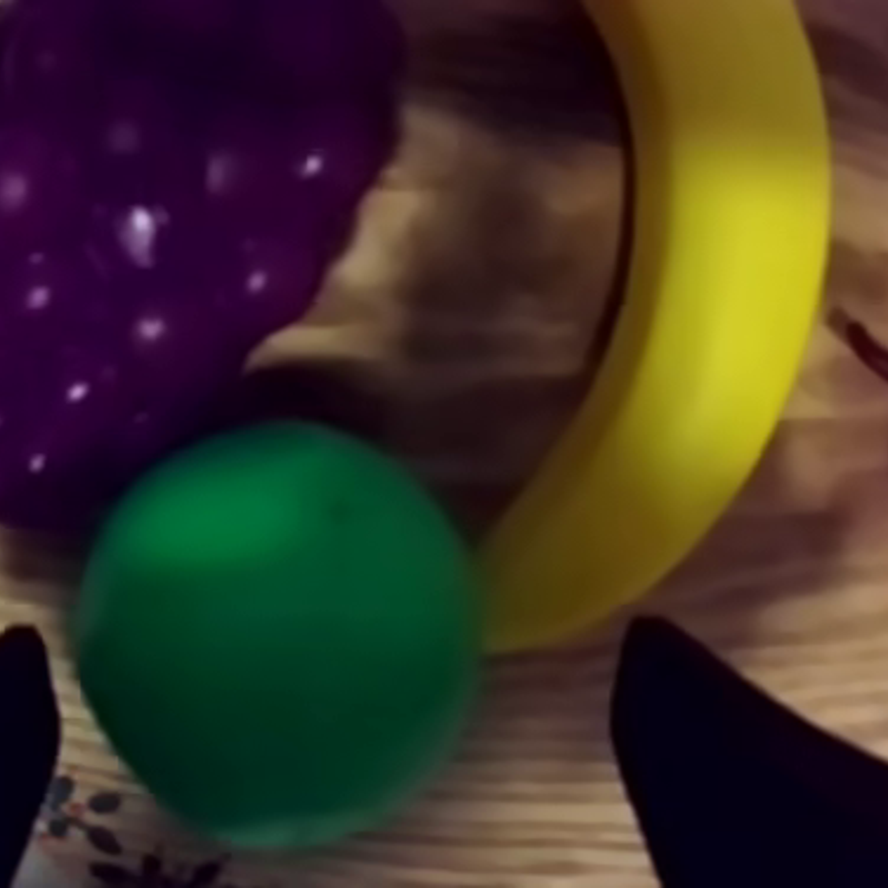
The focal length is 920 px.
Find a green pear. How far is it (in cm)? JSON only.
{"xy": [272, 629], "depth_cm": 11.2}
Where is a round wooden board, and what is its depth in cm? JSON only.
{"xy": [780, 579], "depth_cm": 16.7}
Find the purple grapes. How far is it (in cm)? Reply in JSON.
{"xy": [142, 223], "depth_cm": 11.4}
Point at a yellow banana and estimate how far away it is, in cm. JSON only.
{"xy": [709, 308], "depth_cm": 12.3}
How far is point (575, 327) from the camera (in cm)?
15.9
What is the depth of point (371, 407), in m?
0.163
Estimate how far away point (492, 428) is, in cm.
16.4
